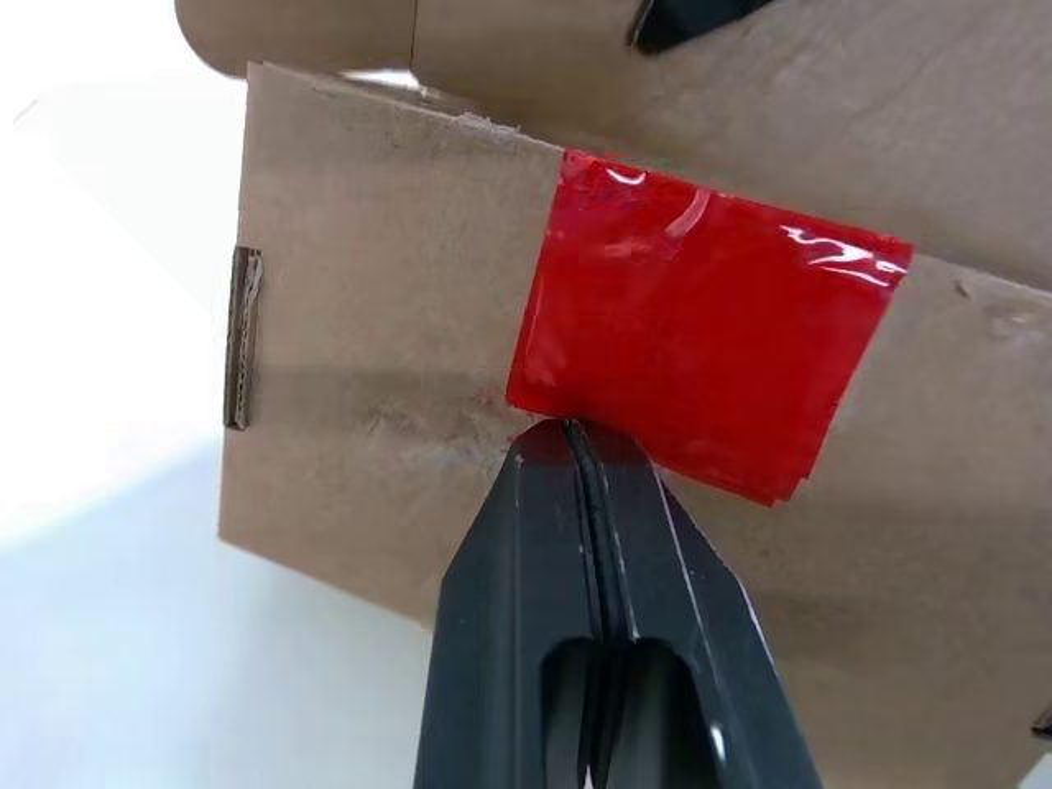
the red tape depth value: 8.8 cm
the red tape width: 4.4 cm
